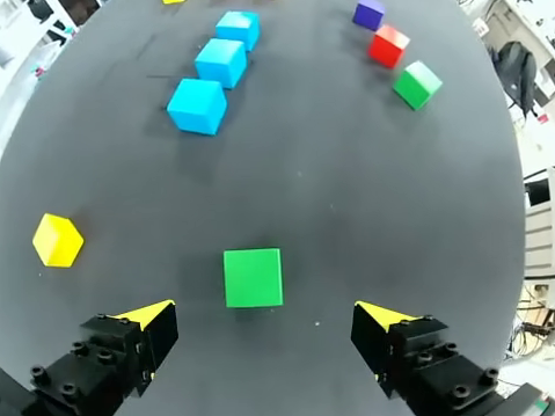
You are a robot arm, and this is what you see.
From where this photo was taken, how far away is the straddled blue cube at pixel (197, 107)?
About 14.5 centimetres.
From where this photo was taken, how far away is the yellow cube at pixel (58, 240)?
About 13.2 centimetres.
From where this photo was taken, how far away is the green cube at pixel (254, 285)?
About 12.2 centimetres.
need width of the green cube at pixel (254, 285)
About 2.9 centimetres.
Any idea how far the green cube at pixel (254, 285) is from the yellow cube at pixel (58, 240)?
About 14.8 centimetres.
